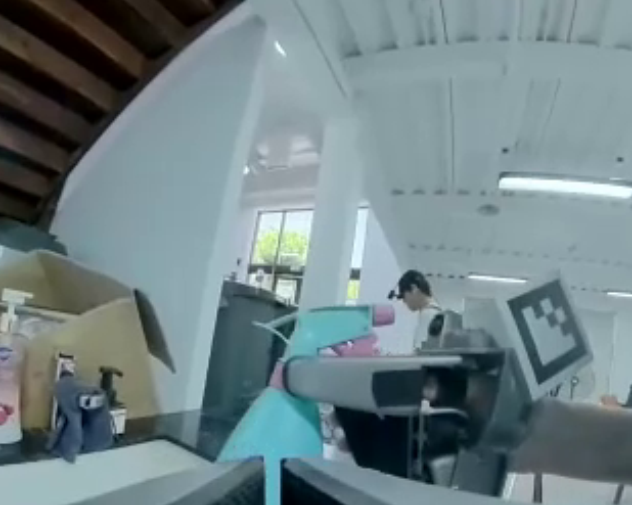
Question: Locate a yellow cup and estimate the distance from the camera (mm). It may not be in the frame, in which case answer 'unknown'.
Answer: unknown

